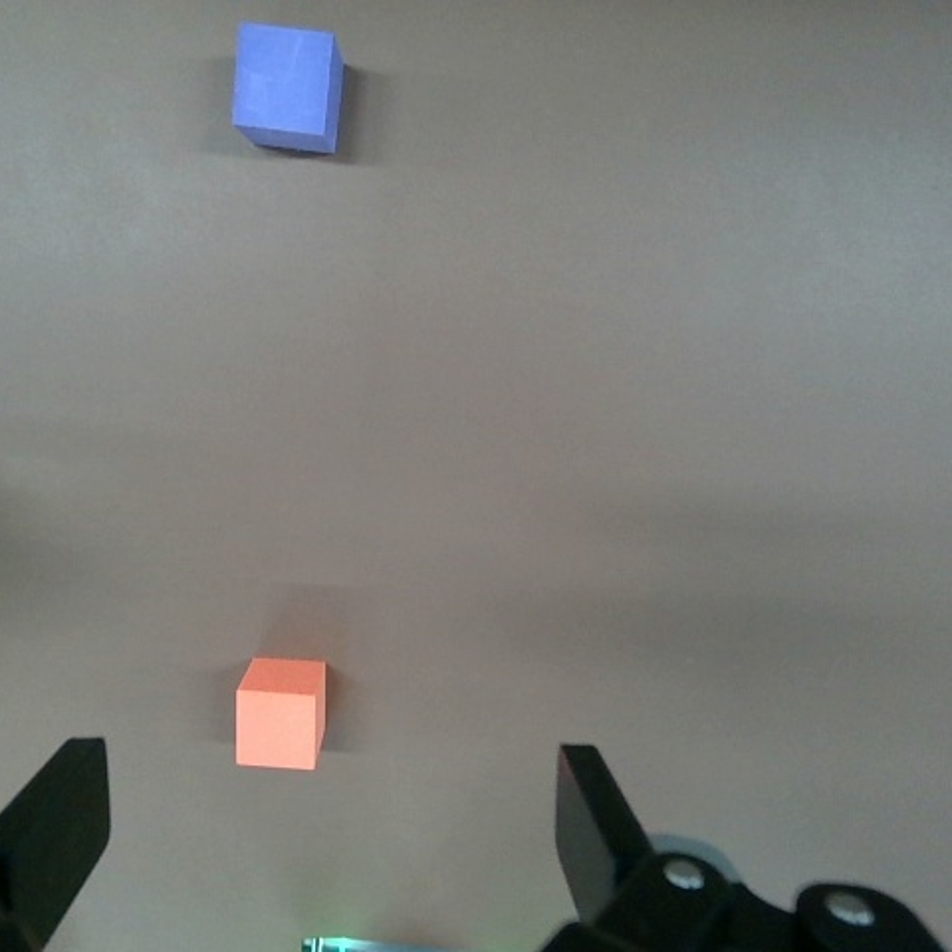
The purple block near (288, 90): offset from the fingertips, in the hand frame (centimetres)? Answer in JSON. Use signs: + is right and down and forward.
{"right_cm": -5.0, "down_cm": -26.6, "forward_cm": 35.0}

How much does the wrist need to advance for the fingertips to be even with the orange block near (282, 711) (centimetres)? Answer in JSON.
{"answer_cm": 39.7}

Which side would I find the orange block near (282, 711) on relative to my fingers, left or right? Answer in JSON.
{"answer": "left"}

